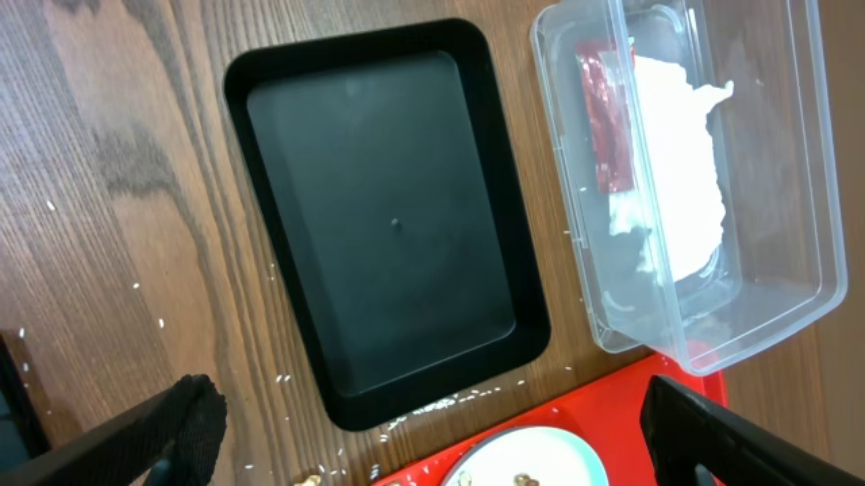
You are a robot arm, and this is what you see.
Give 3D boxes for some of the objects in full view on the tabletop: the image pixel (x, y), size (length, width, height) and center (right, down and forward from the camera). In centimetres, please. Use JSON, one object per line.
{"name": "black rectangular tray", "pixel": [383, 174], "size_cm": [28.5, 19.7, 2.5], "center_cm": [-2.1, -1.1, 34.4]}

